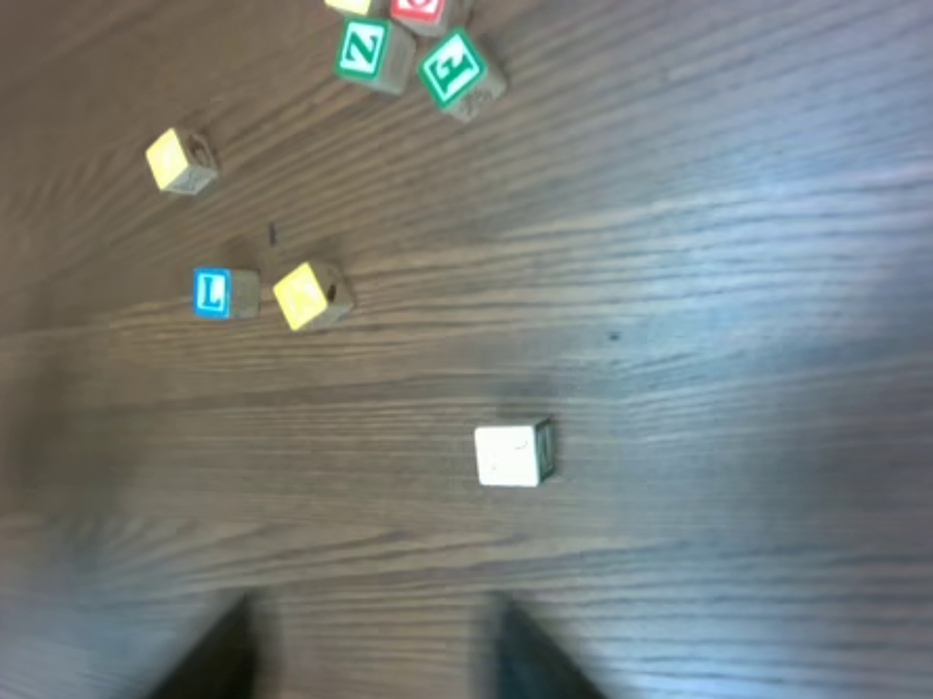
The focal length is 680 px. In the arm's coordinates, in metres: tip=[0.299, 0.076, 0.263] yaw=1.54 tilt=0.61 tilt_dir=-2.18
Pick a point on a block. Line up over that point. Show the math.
Block: at (316, 297)
Where the gripper would land: (659, 393)
Error right in the picture: about -0.185 m
Error up in the picture: about 0.046 m
Picture right, in the arm's axes = (cos(yaw), sin(yaw)) = (cos(1.54), sin(1.54)) = (0.031, 1.000)
Picture up, in the arm's axes = (-sin(yaw), cos(yaw)) = (-1.000, 0.031)
Move = error right * picture right + error up * picture up = -0.185 * (0.031, 1.000) + 0.046 * (-1.000, 0.031) = (-0.052, -0.184) m
New position = tip + move = (0.299, 0.076) + (-0.052, -0.184) = (0.247, -0.108) m
Distance to move = sqrt((-0.052)^2 + (-0.184)^2) = 0.191 m
Lined up before the move (within 0.02 m)? 0.191 >= 0.02, so no
